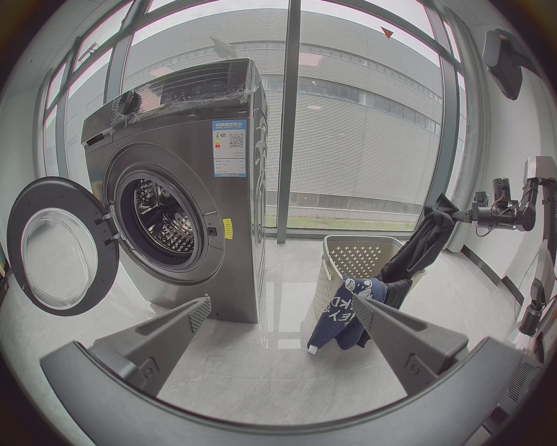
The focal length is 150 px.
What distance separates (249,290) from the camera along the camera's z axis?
0.447 meters

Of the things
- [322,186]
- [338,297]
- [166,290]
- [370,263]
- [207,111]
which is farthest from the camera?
[322,186]

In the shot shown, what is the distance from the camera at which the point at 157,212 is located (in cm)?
59.1

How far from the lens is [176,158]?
271 millimetres

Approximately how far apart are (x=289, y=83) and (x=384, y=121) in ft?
2.504

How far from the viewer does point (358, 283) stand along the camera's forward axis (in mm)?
357

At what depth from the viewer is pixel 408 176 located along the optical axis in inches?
41.12

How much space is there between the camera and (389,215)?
122.3cm

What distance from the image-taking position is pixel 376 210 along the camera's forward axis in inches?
47.21

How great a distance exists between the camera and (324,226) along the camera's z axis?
1.254 metres

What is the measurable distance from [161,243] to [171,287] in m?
0.172

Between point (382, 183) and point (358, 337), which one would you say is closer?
point (358, 337)

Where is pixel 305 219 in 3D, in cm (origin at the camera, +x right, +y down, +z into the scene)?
(21.7, -2.2, 122.4)

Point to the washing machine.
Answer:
[192, 192]

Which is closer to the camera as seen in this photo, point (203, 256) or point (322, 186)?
point (203, 256)

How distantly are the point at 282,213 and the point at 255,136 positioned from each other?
75.1 cm

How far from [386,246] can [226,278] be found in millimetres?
678

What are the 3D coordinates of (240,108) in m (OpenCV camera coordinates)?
(-0.068, -0.208, 0.229)
